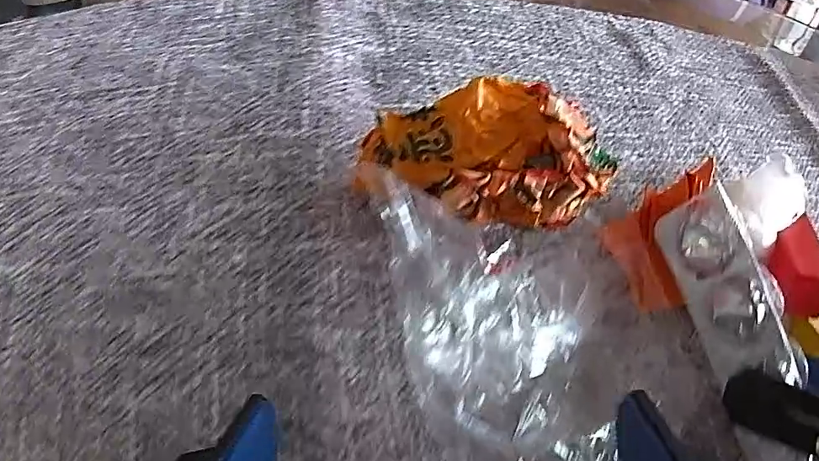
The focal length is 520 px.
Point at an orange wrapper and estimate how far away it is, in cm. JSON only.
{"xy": [503, 148], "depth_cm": 14.1}
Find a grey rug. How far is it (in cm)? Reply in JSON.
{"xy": [50, 240], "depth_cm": 14.0}
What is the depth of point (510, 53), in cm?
24.2
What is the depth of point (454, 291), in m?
0.160
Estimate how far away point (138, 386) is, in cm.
12.5
